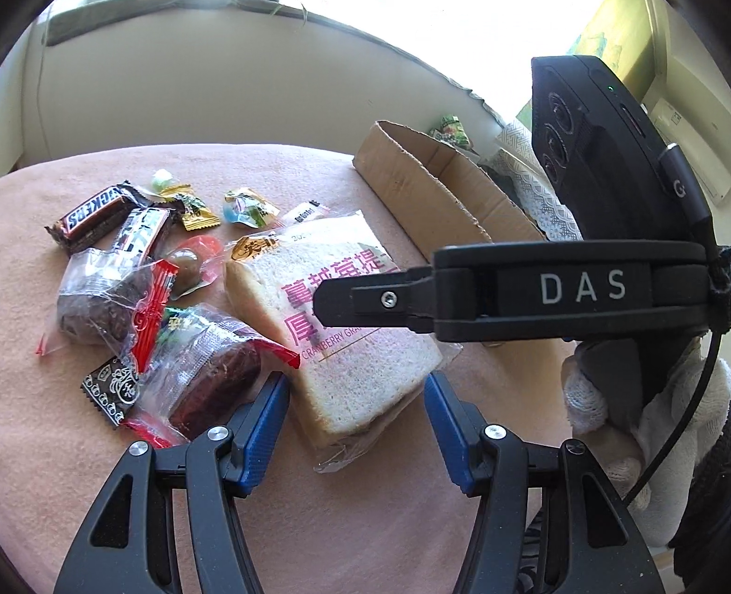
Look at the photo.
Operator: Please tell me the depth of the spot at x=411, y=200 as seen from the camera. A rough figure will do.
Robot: 25 cm.
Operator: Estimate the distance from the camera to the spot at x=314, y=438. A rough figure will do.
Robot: 11 cm.
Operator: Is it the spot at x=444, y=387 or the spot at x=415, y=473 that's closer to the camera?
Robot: The spot at x=444, y=387.
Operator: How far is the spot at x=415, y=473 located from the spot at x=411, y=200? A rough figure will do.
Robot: 21 cm.
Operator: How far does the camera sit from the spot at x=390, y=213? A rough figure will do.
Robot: 28 cm.
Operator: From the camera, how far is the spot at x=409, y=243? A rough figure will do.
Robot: 26 cm.
